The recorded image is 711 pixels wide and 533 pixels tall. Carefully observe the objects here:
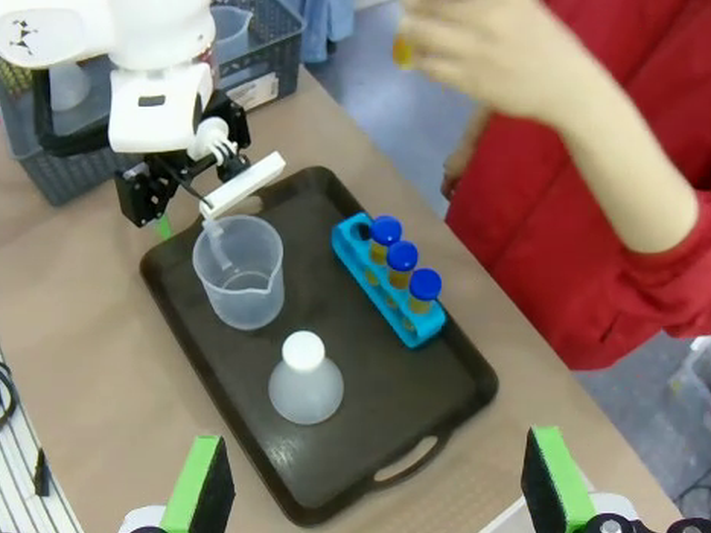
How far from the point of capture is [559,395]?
25.11 inches

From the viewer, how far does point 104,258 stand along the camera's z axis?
690 millimetres

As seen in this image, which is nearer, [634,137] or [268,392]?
[634,137]

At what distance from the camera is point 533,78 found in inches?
12.94

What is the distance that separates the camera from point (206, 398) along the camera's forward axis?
61.4cm

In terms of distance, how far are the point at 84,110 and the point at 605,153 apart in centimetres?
77.9

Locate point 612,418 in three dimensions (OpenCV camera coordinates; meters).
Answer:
(0.795, 0.465, 1.542)

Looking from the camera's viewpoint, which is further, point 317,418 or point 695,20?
point 317,418

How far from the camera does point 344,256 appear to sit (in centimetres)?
68.7

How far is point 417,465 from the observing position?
1.811 ft

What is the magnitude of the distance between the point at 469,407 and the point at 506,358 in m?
0.09

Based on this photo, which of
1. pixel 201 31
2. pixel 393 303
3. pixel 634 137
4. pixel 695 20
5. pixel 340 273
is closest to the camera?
pixel 634 137

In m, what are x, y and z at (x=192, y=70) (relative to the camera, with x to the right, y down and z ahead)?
(-0.124, -0.149, 0.392)

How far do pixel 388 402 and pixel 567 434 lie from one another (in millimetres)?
222

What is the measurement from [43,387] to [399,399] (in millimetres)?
439

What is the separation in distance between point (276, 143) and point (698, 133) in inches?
22.25

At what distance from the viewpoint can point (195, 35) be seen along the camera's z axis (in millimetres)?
371

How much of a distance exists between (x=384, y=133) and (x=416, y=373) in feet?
5.02

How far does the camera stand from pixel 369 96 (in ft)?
6.95

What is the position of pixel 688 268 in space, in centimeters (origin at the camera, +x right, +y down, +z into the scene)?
(27.4, 0.0, 40.0)

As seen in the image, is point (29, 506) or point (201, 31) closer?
point (201, 31)

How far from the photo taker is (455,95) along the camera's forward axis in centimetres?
216.1

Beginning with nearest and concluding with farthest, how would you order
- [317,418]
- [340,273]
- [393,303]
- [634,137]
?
[634,137] < [317,418] < [393,303] < [340,273]
